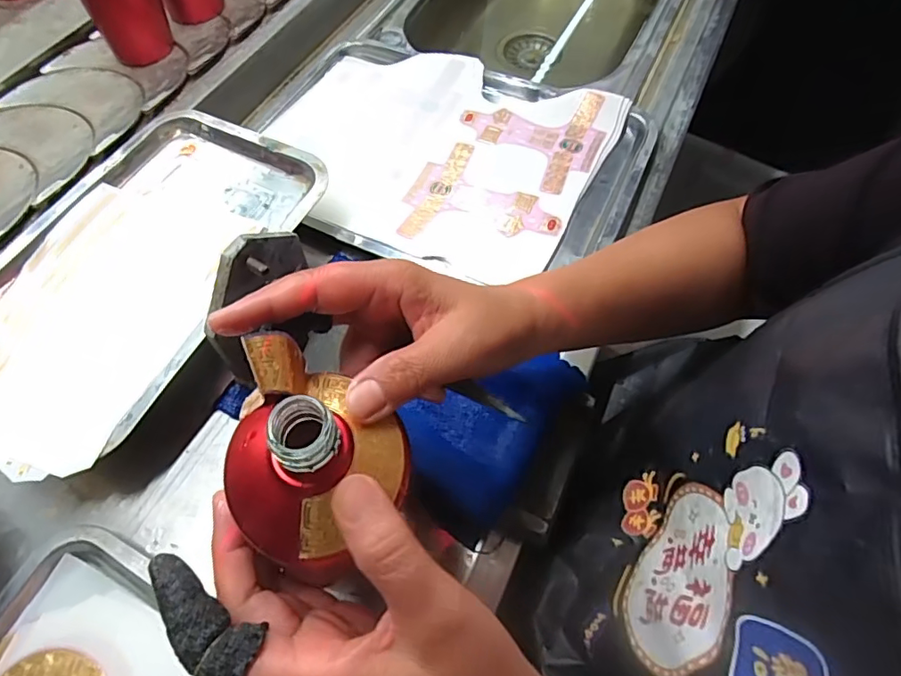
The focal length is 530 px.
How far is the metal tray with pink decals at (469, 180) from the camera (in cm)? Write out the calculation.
Opposite edges: (273, 120), (581, 201)
Physical size ≈ 32.2 cm
Size in the image = sqrt((581 - 273)^2 + (201 - 120)^2) = 318 px
Depth = focal length * physical size / size in the image = 530 * 32.2 / 318 = 53.7 cm
